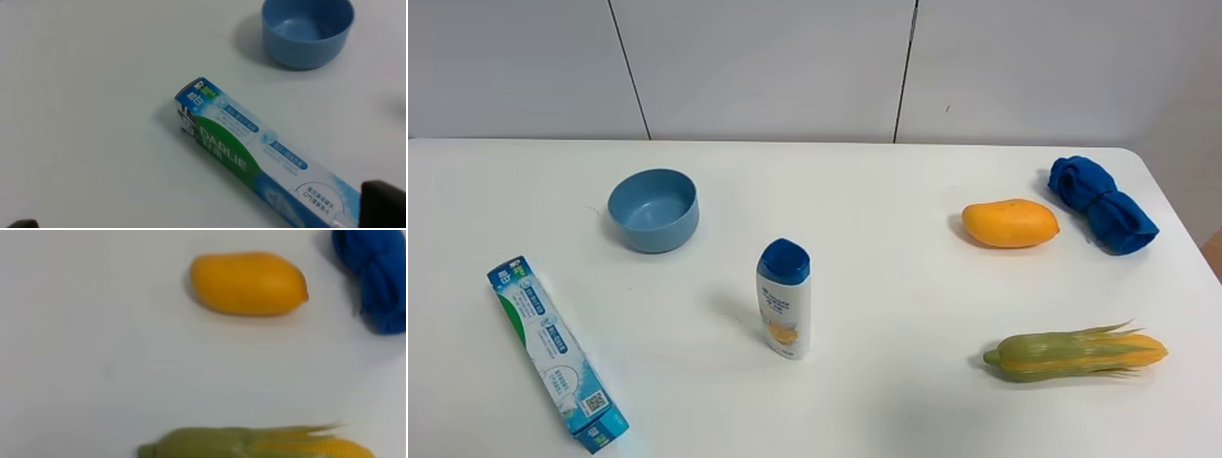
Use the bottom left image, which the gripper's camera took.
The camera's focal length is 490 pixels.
The span of the mango at (248, 284) along its longest direction is 4.5 inches.
A gripper closing on the mango at (248, 284) needs an opening of about 2.4 inches.
The camera is separated from the corn at (259, 455) by 16.0 inches.
